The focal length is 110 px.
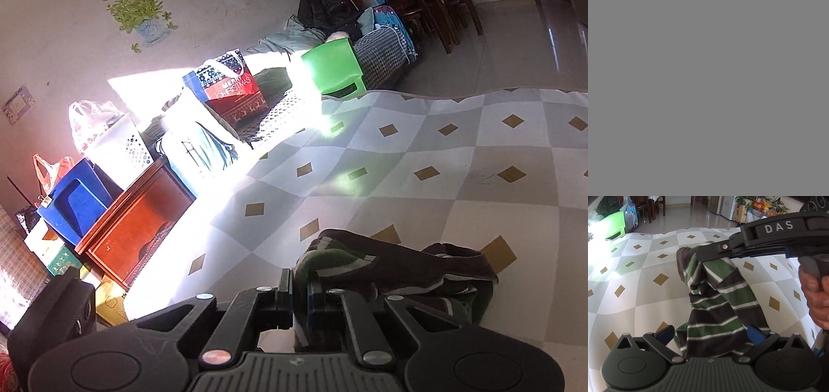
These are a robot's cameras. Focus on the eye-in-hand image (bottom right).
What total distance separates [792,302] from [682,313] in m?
0.398

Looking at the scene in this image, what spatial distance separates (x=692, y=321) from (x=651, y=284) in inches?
8.08

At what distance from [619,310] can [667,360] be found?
12.89 inches

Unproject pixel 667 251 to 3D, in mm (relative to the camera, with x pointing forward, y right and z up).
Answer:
(505, -225, 250)

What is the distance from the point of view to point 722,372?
49 millimetres

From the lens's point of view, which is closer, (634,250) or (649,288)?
(649,288)

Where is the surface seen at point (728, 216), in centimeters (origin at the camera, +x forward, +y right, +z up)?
(188.7, 37.5, 177.2)

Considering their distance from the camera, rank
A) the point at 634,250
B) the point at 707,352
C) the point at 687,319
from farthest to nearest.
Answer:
the point at 634,250 → the point at 687,319 → the point at 707,352

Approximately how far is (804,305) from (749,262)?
314 millimetres

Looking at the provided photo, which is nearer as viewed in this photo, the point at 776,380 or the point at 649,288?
the point at 776,380

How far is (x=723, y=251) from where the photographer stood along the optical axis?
104 millimetres

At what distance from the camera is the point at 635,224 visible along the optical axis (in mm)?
1200

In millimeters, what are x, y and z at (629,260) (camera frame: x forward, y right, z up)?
(437, -417, 202)

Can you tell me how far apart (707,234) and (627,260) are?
51.7cm

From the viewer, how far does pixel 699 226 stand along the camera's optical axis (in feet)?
5.159

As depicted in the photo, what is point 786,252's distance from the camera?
9.6 centimetres

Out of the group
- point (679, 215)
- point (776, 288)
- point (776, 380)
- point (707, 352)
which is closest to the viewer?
point (776, 380)

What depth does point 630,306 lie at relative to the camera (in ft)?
0.905

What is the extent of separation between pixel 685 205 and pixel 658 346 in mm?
4656

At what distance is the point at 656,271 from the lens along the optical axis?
1.208 feet

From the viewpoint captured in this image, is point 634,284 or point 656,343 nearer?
point 656,343

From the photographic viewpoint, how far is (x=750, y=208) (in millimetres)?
1387
